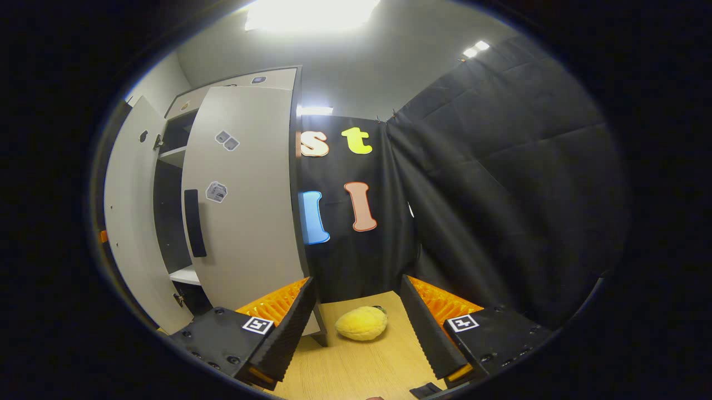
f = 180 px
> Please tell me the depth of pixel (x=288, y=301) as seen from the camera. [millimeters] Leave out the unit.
102
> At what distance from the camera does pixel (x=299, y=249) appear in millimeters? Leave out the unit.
367
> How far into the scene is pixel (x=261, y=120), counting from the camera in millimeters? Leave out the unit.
324
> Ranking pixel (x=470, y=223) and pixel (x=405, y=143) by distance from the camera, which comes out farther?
pixel (x=405, y=143)
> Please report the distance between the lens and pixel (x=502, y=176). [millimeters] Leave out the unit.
570
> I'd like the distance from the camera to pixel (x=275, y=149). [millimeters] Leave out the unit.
348
